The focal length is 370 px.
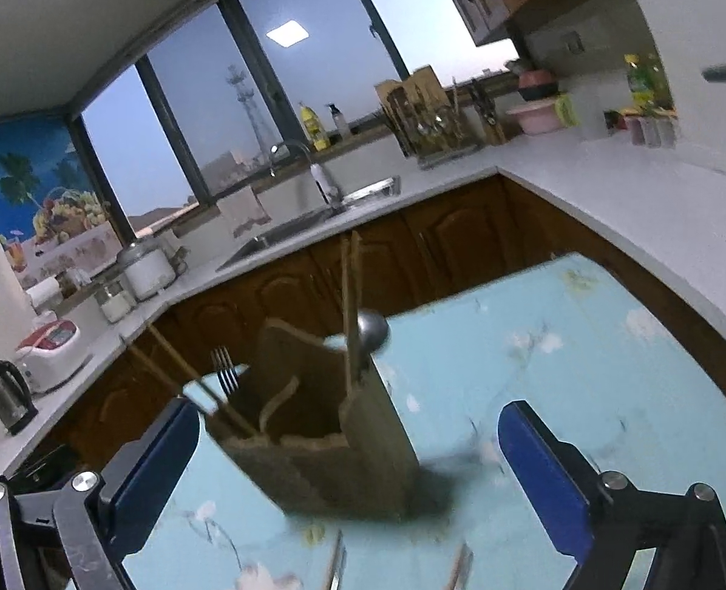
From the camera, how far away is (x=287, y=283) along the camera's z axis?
139.8cm

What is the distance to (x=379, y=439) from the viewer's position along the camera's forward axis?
267 millimetres

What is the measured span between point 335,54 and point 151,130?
120.0 cm

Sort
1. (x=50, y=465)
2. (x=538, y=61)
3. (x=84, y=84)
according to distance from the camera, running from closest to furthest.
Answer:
1. (x=50, y=465)
2. (x=538, y=61)
3. (x=84, y=84)

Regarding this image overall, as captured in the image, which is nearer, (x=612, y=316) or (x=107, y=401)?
(x=612, y=316)

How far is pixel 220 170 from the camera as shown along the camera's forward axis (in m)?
1.962

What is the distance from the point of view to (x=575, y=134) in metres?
1.080

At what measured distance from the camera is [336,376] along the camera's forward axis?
0.983 ft

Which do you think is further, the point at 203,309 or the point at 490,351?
the point at 203,309

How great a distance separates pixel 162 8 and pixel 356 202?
64.91 inches

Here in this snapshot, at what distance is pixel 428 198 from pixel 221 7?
167.9 cm

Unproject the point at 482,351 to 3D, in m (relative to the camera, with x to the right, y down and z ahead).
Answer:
(0.149, 0.070, 0.447)

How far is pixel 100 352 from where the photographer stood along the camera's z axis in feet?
3.922

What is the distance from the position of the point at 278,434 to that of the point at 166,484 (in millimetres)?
203

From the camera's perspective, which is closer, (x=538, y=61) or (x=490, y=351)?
(x=490, y=351)

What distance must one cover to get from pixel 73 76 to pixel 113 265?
4.181 ft

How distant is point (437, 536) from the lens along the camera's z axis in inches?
10.10

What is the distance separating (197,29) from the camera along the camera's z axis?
160.6 centimetres

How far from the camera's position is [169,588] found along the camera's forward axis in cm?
26.8

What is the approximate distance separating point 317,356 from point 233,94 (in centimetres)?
199.9

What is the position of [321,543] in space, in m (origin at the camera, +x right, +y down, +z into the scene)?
(-0.036, 0.230, 0.290)

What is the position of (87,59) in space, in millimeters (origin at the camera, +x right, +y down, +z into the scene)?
(-1609, -1402, 1419)

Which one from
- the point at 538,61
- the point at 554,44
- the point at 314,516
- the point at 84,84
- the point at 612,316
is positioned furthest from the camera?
the point at 84,84
